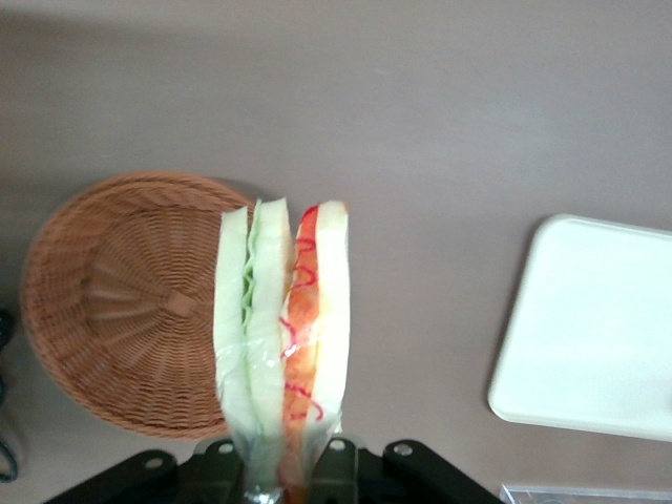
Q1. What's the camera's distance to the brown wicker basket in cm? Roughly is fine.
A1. 45 cm.

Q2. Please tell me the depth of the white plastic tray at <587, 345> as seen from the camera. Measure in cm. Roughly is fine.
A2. 50 cm.

